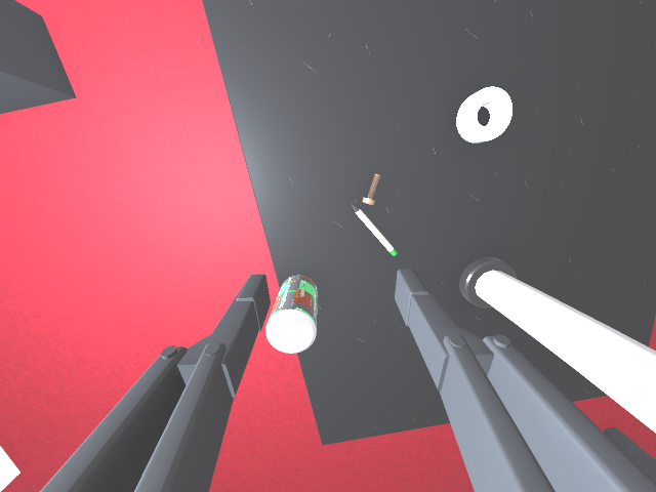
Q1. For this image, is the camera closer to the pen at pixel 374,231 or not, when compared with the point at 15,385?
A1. yes

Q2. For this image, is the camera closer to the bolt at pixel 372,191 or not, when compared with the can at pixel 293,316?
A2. no

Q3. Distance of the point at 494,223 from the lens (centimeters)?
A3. 39.7 cm

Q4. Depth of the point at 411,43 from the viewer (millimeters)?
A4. 326 mm

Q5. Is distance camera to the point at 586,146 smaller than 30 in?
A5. yes

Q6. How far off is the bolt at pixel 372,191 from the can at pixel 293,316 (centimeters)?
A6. 21.9 cm

